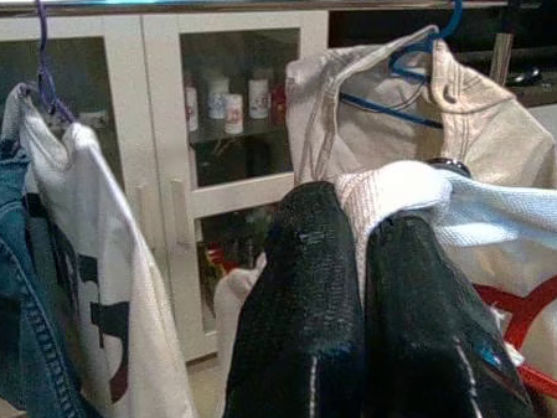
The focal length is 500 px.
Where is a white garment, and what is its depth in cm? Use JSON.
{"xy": [490, 134], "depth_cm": 55.8}
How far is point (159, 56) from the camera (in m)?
0.869
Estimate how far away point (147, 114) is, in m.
0.894
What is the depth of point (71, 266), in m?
0.431
